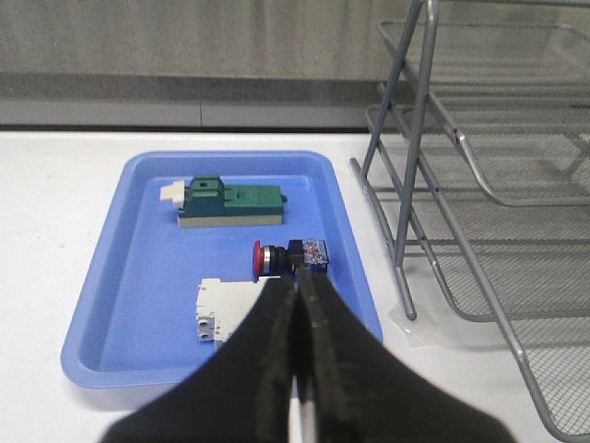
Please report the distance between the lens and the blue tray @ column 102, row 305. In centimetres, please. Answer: approximately 41.3 centimetres
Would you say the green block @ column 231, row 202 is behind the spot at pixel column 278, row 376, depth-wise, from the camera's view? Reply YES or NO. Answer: YES
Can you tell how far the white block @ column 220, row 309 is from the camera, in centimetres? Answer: approximately 39.1 centimetres
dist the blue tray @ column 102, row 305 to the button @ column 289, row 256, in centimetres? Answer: approximately 17.9 centimetres
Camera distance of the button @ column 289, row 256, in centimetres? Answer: approximately 45.9 centimetres
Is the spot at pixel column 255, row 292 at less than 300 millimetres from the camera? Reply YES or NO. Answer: NO
